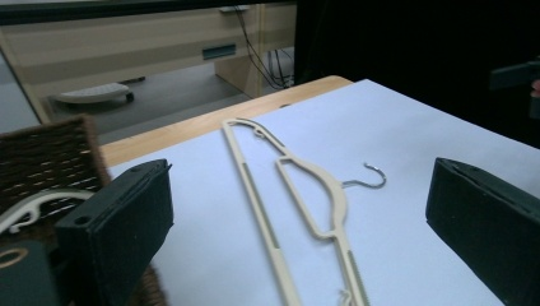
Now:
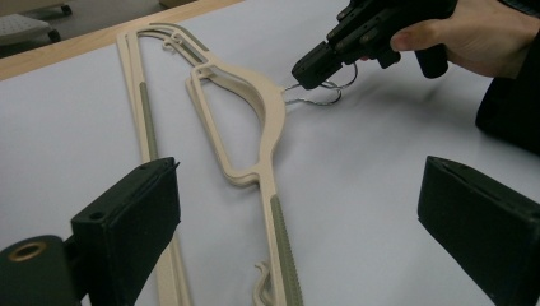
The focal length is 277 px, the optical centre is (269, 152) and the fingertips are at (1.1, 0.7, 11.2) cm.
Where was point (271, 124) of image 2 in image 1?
[338, 204]
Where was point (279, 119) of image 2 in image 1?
[343, 201]
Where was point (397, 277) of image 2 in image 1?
out of view
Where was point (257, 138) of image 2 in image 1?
[330, 211]
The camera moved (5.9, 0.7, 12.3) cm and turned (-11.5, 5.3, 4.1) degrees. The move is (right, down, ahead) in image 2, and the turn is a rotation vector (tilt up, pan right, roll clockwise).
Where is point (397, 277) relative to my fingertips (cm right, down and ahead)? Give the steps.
In image 1: out of view, so can't triangulate
Depth ~ 17.2 cm
Right of the camera ~ 8.1 cm
Down from the camera ~ 7.9 cm
Offset = (right, down, depth) - fingertips = (8.1, 7.9, 17.2) - (1.1, 0.7, 11.2) = (7.0, 7.2, 6.0) cm
Between the fingers? no
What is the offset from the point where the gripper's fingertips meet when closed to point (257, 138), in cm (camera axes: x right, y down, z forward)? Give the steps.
In image 1: (330, 211)
Lens distortion: small
With the camera's turn undone = (330, 211) rotated by (11.5, -5.3, -4.1) degrees = (305, 151)
Parallax in x = 305 - 257 = 48 px
Pixels from centre = 305 - 269 = 36 px
Depth = (focal length * move right - pixels from centre * move ahead) / parallax = (277 * 5.9 - 36 * 12.3) / 48 = (1634.3 - 442.8) / 48 = 1191.5 / 48 = 24.8 cm
Right of the camera = (x - centre x) * depth / focal length = (257 - 269) * 24.8 / 277 = -1.1 cm
Down from the camera = (y - centre y) * depth / focal length = (138 - 152) * 24.8 / 277 = -1.3 cm
Offset = (right, down, depth) - fingertips = (-1.1, -1.3, 24.8) - (1.1, 0.7, 11.2) = (-2.2, -2.0, 13.6) cm
Between the fingers? no
